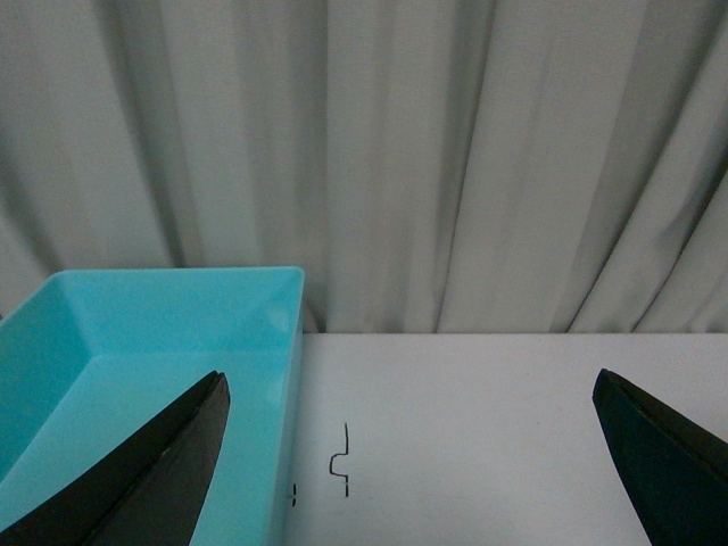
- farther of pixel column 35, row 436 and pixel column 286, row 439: pixel column 35, row 436
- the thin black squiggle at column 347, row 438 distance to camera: 0.40 m
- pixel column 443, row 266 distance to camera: 0.48 m
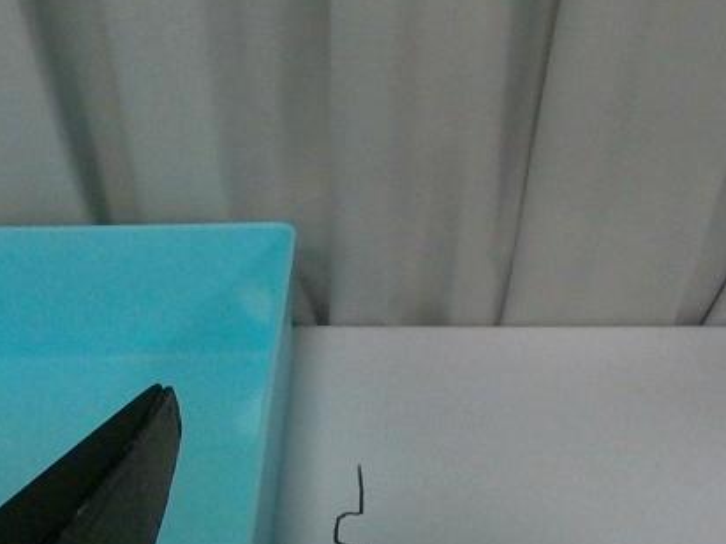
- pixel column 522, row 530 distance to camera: 0.39 m
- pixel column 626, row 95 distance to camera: 0.40 m
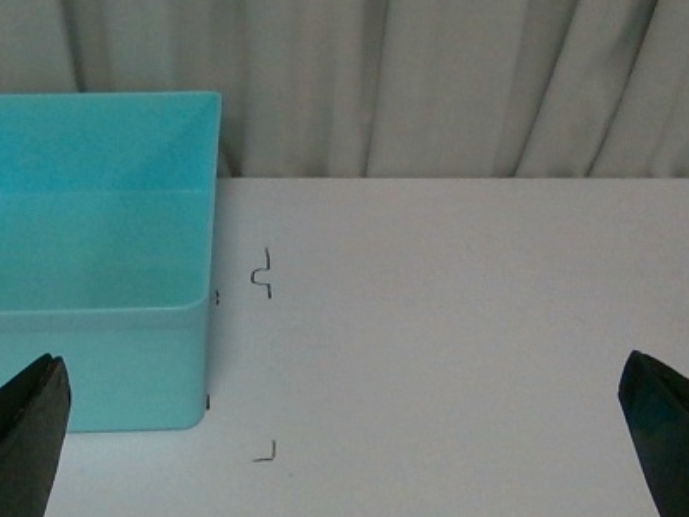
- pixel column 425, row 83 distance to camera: 0.61 m
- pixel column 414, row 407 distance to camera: 0.45 m
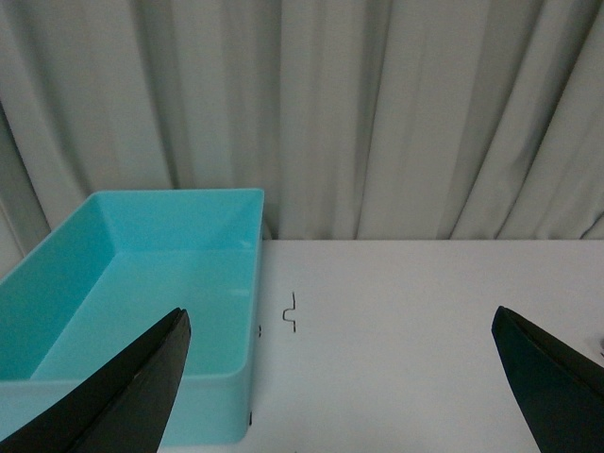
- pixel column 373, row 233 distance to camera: 0.57 m
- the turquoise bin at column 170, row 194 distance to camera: 0.50 m
